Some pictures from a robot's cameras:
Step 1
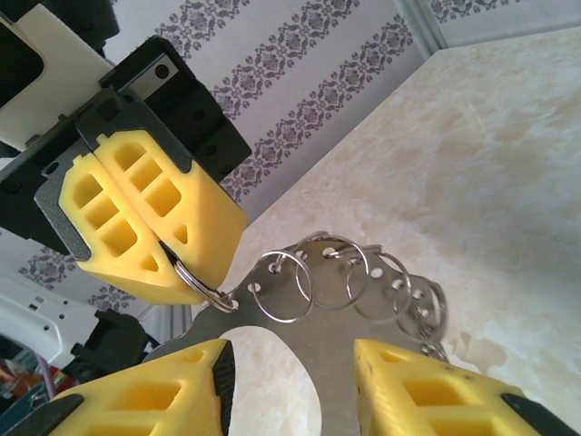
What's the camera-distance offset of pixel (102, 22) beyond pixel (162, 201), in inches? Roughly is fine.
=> I'd say 3 inches.
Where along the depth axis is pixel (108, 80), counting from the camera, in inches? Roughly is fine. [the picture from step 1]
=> About 6 inches from the camera.
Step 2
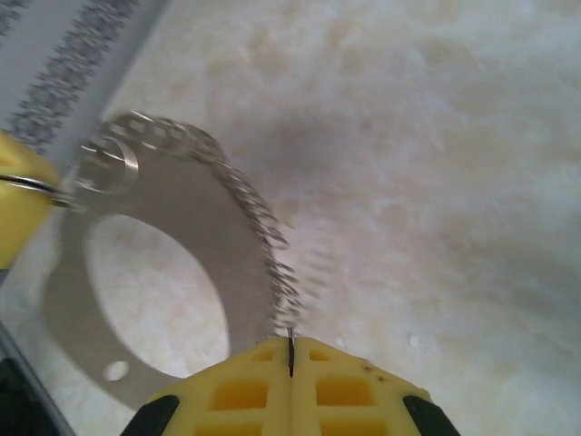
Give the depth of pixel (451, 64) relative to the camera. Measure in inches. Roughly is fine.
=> Its depth is about 12 inches.
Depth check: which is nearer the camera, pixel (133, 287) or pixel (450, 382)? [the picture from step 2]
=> Pixel (450, 382).
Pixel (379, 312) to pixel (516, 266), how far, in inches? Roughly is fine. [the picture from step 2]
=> My estimate is 3 inches.
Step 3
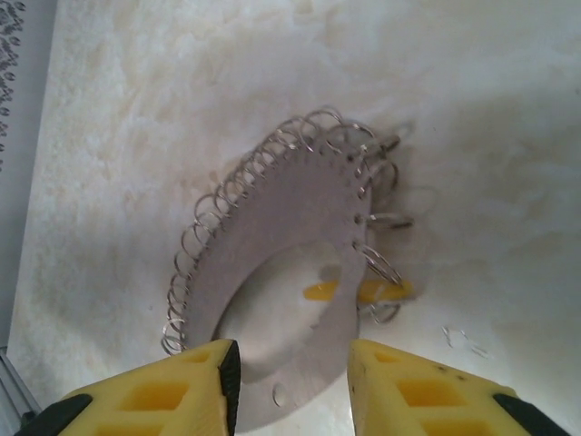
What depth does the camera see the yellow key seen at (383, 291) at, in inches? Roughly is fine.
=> Approximately 5 inches.
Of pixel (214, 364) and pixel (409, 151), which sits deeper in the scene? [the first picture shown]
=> Pixel (409, 151), I'd say.
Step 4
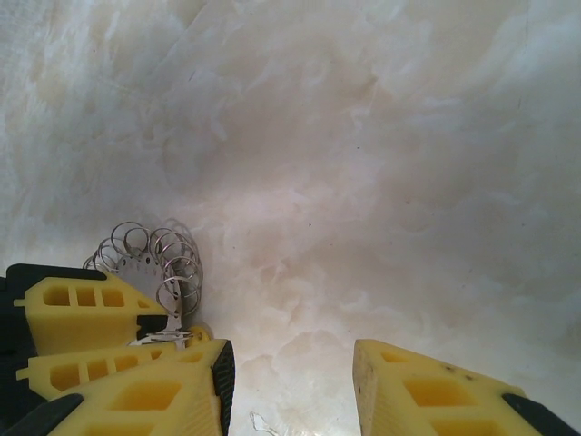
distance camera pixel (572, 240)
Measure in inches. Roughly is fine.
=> Around 4 inches.
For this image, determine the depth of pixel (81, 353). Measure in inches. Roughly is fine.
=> Its depth is about 6 inches.
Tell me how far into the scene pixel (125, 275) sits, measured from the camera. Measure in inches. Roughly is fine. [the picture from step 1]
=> About 4 inches from the camera.
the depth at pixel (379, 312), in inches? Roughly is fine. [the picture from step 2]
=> About 10 inches from the camera.
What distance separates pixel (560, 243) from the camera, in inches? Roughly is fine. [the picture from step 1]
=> Looks like 11 inches.
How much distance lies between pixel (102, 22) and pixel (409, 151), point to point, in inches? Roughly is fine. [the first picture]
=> Roughly 18 inches.
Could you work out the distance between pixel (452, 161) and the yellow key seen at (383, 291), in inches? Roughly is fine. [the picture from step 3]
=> 2 inches or so.
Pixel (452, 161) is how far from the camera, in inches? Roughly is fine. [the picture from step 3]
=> The camera is 5 inches from pixel (452, 161).
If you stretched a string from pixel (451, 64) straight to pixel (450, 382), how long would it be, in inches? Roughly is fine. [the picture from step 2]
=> Around 10 inches, point to point.
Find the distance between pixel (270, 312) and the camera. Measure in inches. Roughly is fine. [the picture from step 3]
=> I'd estimate 8 inches.
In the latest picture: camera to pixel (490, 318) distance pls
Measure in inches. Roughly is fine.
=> Close to 4 inches.
